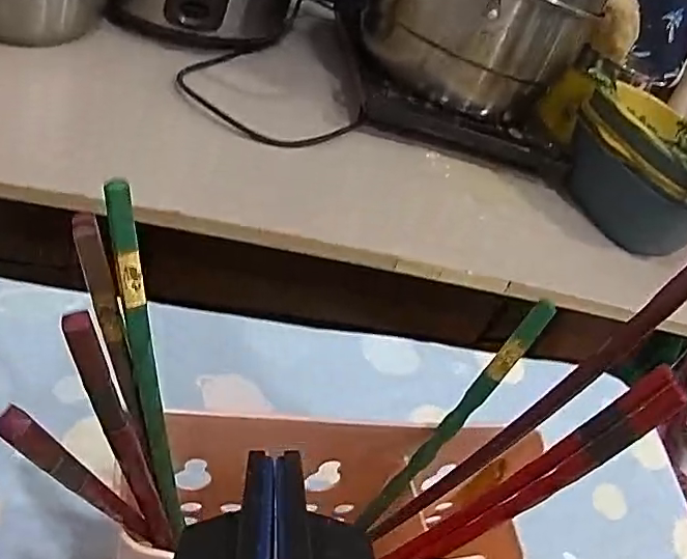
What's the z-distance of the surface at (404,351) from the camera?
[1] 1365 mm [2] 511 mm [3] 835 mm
2
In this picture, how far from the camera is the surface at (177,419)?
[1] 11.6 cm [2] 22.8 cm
2
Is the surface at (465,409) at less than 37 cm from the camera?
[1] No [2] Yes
2
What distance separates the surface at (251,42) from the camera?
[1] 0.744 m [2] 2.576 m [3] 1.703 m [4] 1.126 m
1
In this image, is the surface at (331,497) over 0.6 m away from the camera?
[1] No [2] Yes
1
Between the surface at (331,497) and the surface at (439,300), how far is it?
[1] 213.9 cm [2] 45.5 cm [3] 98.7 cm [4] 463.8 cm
2
